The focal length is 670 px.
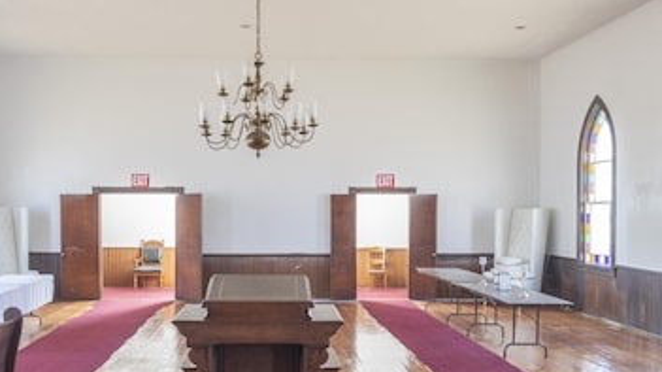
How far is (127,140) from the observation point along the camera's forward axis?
10.2 m

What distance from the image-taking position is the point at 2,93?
32.7ft

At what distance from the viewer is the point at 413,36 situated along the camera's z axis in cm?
922

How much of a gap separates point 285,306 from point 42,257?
8.34 metres

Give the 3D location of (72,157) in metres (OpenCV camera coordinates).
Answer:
(-3.97, -0.44, 10.05)

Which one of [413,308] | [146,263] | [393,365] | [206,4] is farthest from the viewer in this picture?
[146,263]

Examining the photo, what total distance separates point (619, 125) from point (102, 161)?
7.15m

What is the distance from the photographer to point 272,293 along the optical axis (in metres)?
3.07

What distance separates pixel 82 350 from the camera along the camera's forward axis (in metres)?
6.49

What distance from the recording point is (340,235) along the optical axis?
10.4 metres

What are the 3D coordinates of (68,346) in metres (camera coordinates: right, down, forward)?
(-2.71, 1.65, 6.64)

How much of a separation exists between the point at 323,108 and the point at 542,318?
14.4 ft

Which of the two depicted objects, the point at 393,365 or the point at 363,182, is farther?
the point at 363,182

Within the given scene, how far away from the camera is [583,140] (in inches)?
373

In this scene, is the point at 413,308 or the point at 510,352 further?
the point at 413,308

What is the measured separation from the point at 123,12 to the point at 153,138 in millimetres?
2798

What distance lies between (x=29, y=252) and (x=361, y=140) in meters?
5.39

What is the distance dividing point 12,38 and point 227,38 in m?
2.92

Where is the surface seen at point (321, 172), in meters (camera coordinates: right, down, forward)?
(-0.16, -0.20, 10.52)

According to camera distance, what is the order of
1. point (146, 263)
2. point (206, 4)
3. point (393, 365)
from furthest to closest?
point (146, 263) > point (206, 4) > point (393, 365)

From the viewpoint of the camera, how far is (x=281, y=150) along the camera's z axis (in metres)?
10.5

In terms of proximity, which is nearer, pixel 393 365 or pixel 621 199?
pixel 393 365

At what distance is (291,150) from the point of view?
10.5 m
